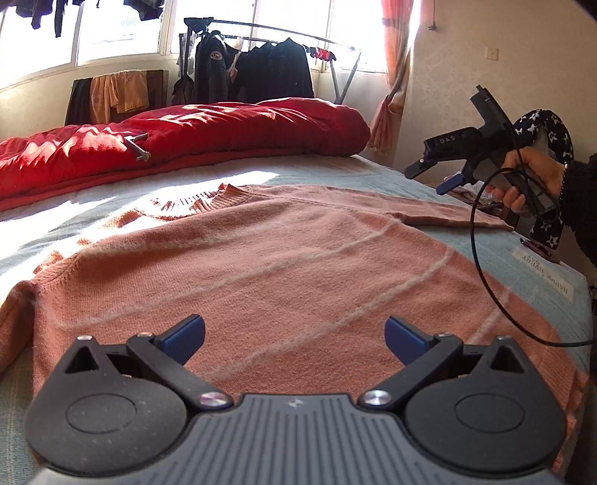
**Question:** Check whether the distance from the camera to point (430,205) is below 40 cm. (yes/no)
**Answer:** no

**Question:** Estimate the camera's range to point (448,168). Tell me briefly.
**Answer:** 152.5 cm.

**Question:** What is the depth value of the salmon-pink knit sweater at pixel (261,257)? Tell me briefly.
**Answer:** Roughly 28.5 cm.

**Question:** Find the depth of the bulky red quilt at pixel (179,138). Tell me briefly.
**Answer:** Approximately 59.4 cm.

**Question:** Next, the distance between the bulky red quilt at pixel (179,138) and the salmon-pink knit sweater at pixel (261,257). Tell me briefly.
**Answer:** About 48.6 cm.

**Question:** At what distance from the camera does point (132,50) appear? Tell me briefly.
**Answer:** Point (132,50) sits about 149.9 cm away.

